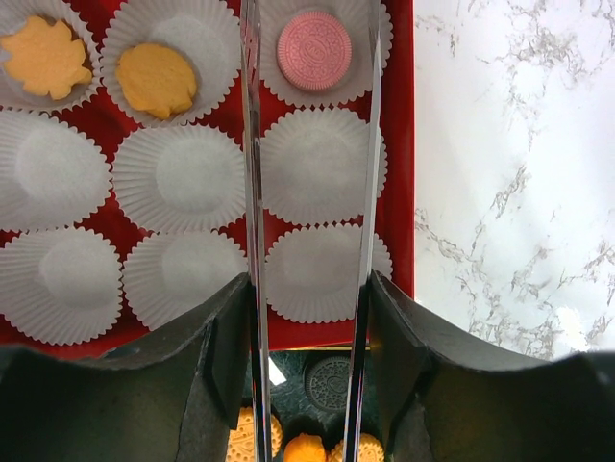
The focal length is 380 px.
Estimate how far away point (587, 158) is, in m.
0.27
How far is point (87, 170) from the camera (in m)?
0.21
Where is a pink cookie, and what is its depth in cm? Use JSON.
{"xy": [314, 48], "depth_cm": 22.0}
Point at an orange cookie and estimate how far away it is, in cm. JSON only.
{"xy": [45, 60], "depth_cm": 20.3}
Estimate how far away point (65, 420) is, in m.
0.04
